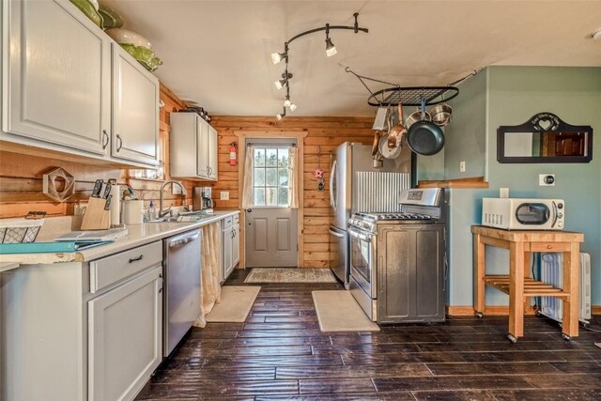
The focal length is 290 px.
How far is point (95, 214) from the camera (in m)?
1.83
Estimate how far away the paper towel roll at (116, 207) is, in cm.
209.5
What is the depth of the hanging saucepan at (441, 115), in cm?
291.6
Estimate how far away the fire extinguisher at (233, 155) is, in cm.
449.2
